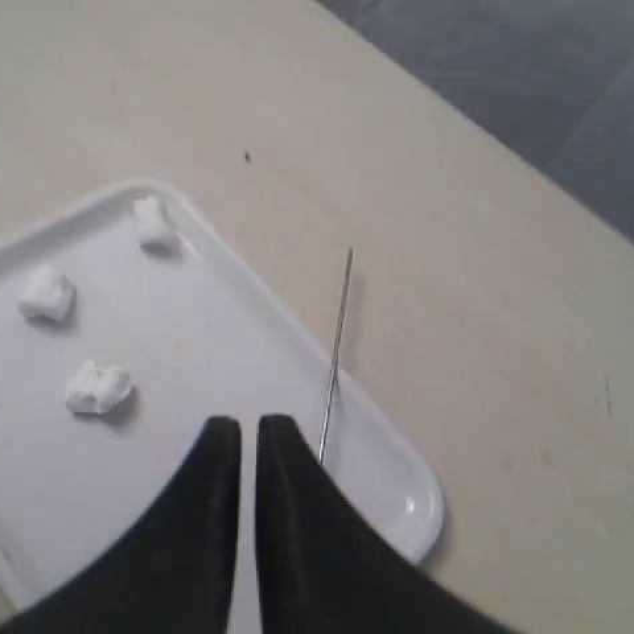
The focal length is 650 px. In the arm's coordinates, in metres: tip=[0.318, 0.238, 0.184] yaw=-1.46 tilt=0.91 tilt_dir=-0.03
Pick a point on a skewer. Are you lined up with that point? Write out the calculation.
Skewer: at (338, 329)
Where the gripper would land, going straight down: (158, 594)
Offset right in the picture: about 0.096 m
Offset up in the picture: about 0.147 m
Picture right, in the arm's axes = (cos(yaw), sin(yaw)) = (cos(-1.46), sin(-1.46)) = (0.111, -0.994)
Picture up, in the arm's axes = (-sin(yaw), cos(yaw)) = (0.994, 0.111)
Move = offset right * picture right + offset up * picture up = 0.096 * (0.111, -0.994) + 0.147 * (0.994, 0.111) = (0.157, -0.079) m
New position = tip + move = (0.318, 0.238) + (0.157, -0.079) = (0.475, 0.159) m
Distance to move = sqrt(0.157^2 + (-0.079)^2) = 0.176 m
Lined up (within 0.02 m)? 0.176 >= 0.02, so no
